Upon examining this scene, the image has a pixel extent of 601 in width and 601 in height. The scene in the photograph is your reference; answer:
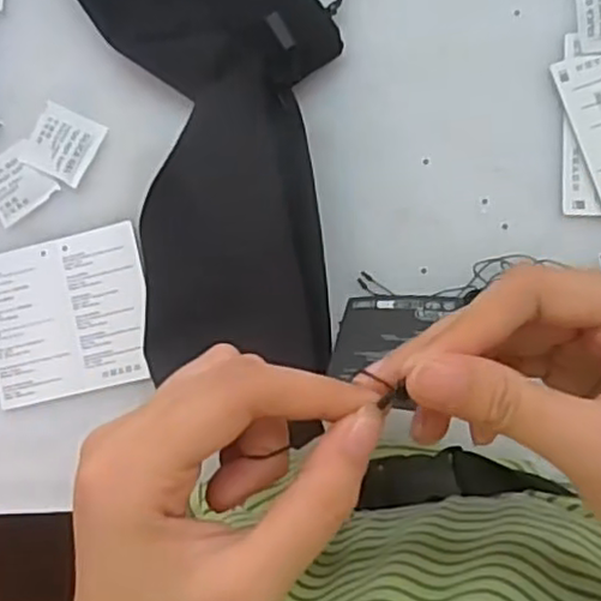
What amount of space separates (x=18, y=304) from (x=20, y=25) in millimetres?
165

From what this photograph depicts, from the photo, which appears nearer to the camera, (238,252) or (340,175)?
(238,252)

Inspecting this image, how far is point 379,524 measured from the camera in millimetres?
320

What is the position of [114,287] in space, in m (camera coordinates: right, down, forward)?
(-0.107, -0.008, 0.433)

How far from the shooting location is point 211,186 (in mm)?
353

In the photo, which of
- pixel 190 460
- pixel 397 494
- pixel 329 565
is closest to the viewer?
pixel 190 460

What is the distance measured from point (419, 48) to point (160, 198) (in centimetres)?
16.9

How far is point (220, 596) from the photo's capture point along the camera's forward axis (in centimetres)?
20.2

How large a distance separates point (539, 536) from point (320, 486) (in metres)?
0.138

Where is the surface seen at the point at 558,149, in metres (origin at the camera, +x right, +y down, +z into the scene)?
(0.140, -0.082, 0.415)

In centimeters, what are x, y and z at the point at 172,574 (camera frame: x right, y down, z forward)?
(-3.3, 7.1, 20.0)

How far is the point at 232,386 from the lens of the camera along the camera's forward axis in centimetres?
20.6

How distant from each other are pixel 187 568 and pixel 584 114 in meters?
0.327

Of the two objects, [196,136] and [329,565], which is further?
[196,136]

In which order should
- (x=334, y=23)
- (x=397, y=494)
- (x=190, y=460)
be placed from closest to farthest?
(x=190, y=460)
(x=397, y=494)
(x=334, y=23)

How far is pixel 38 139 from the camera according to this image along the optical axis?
43.3 centimetres

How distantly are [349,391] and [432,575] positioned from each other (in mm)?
97

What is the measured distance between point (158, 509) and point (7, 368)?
275 millimetres

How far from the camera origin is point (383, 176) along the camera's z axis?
1.380 feet

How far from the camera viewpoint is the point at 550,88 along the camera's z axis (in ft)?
1.360

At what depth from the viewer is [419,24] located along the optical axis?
1.368ft

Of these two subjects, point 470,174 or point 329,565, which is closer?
point 329,565

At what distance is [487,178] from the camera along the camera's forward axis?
1.373 feet
